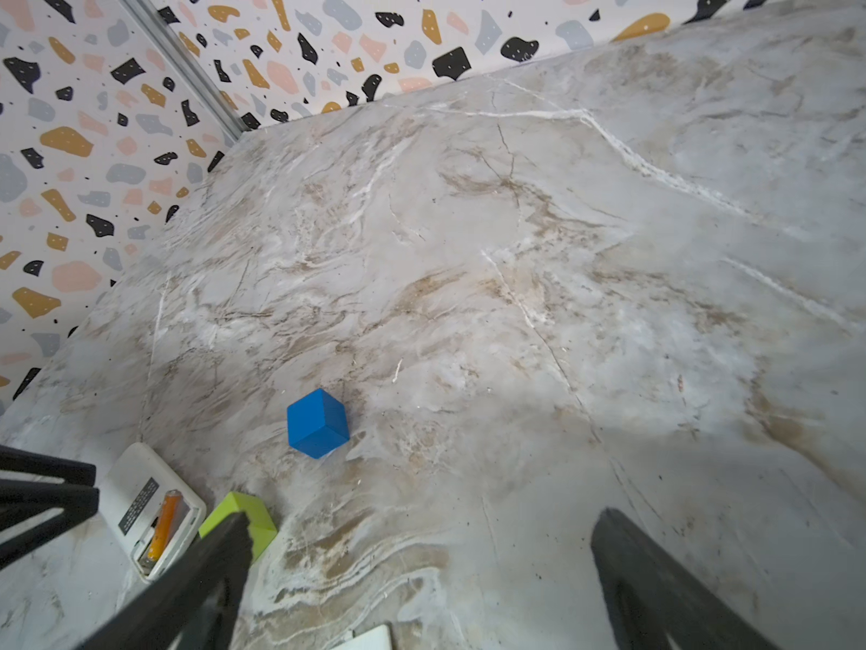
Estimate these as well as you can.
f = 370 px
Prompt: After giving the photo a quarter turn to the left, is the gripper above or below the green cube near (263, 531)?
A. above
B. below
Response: A

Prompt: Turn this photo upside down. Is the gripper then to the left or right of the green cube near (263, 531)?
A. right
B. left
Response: B

